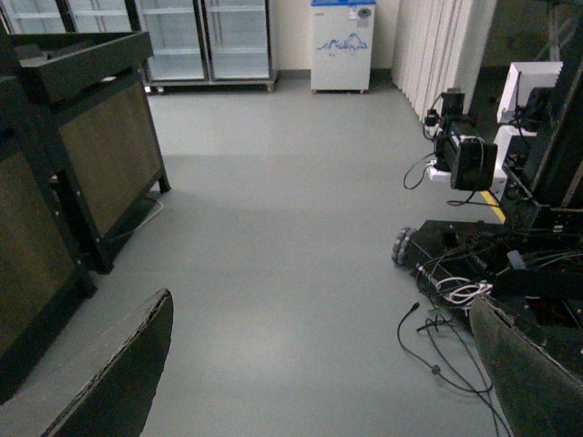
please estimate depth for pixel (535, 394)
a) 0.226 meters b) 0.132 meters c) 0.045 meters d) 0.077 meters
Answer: d
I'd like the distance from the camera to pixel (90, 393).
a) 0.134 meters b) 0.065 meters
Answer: b
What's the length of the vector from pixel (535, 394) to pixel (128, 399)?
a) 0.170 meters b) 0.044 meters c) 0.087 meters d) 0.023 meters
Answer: c
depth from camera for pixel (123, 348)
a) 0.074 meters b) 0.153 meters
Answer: a
